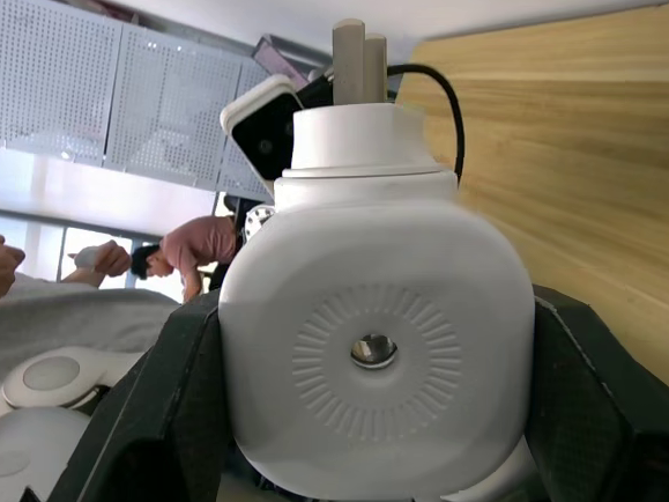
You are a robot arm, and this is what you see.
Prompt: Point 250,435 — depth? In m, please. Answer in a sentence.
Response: I'd say 0.083 meters.

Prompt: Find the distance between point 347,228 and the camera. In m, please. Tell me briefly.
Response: 0.074 meters or so.

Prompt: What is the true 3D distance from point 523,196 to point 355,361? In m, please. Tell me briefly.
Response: Close to 0.376 meters.

